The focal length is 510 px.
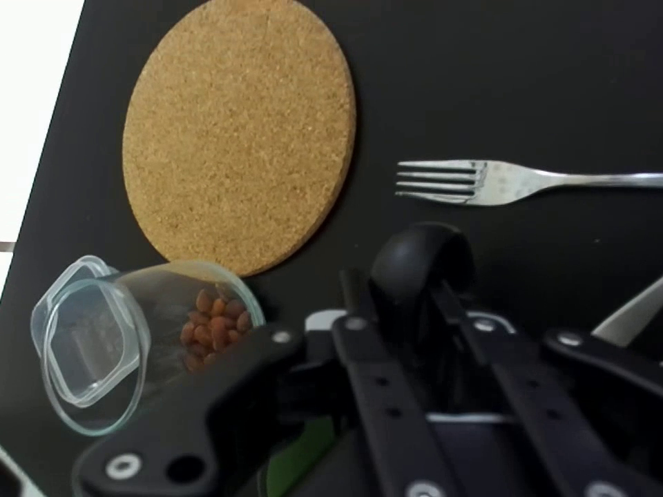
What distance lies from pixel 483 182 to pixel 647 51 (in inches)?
3.46

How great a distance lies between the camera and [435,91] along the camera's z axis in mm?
279

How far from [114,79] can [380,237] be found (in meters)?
0.259

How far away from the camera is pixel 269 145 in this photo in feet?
1.039

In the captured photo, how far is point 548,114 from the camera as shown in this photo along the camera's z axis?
253mm

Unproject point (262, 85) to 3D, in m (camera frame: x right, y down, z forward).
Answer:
(-0.045, -0.104, 0.322)

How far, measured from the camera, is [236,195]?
32.6cm

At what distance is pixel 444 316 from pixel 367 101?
190 mm

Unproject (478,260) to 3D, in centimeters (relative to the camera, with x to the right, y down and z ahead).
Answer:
(7.5, 0.6, 26.5)

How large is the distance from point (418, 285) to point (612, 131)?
0.148 metres

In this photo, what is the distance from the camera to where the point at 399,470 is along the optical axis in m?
0.073

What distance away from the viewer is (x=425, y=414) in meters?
0.090

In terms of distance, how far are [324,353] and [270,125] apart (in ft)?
0.731

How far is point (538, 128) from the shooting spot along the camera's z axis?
0.255m

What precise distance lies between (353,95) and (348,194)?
0.057m

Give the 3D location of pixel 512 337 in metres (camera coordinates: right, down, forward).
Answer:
(0.044, 0.022, 0.127)

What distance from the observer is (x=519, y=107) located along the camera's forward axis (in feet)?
0.851

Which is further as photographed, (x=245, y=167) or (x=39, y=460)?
(x=39, y=460)

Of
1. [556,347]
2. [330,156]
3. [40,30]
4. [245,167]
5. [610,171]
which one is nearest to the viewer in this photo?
[556,347]

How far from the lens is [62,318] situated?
0.275 meters

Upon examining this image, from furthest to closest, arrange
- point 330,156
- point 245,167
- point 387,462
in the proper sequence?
point 245,167 → point 330,156 → point 387,462

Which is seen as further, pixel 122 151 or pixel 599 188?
pixel 122 151
